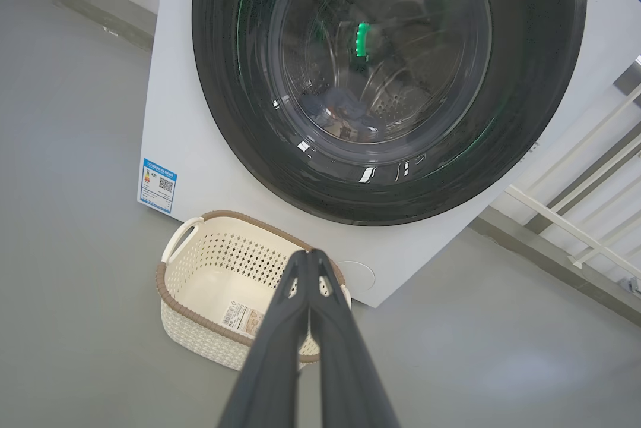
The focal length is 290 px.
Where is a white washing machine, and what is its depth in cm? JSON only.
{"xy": [186, 119], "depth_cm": 46.2}
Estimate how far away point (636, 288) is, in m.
1.53
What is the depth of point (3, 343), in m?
0.35
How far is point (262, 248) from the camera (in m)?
0.56
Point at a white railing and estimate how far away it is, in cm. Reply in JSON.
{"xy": [628, 151], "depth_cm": 118.6}
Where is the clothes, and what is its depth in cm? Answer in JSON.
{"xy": [346, 116], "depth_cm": 45.8}
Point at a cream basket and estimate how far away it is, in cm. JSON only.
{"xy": [199, 297], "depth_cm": 51.6}
